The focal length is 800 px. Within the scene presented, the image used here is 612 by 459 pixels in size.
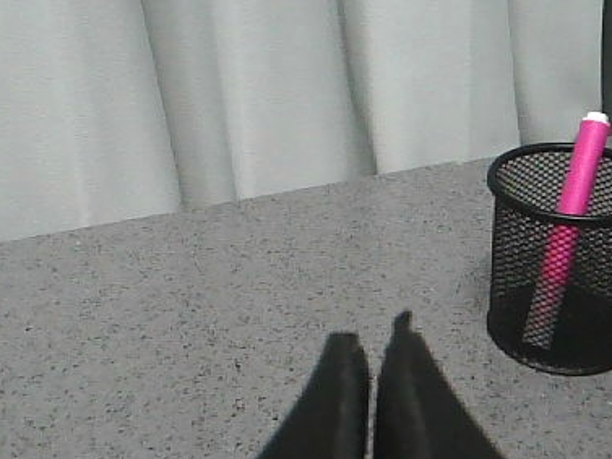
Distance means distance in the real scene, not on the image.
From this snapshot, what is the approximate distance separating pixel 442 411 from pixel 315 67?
50.8 cm

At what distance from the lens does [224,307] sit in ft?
1.596

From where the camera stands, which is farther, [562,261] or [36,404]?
[36,404]

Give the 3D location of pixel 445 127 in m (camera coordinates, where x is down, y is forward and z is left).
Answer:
(-0.081, 0.623, -0.110)

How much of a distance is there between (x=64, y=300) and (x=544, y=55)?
1.407ft

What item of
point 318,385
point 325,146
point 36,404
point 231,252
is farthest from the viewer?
point 325,146

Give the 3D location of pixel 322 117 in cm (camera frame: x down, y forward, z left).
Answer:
(-8.4, 59.7, -1.2)

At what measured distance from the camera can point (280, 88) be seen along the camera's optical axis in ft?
1.873

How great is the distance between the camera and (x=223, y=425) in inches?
15.91

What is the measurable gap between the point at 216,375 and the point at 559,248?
0.189 metres

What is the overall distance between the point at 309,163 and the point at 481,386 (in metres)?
0.254

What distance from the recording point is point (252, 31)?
541 millimetres

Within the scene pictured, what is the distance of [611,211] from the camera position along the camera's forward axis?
16.28 inches

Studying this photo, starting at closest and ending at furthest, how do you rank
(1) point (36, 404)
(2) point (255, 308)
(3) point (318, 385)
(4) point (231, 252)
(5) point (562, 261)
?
(3) point (318, 385), (5) point (562, 261), (1) point (36, 404), (2) point (255, 308), (4) point (231, 252)

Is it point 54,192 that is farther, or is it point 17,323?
point 54,192

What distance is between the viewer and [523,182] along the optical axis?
428mm

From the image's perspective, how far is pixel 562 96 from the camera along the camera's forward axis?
68.9 cm

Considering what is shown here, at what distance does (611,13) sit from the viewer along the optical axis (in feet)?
2.178

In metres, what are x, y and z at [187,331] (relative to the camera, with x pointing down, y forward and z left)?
(0.057, 0.469, 0.066)

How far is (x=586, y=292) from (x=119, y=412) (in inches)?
9.41

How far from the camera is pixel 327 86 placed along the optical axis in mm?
590

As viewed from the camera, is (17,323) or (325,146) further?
(325,146)

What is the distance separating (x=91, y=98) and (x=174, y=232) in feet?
0.350
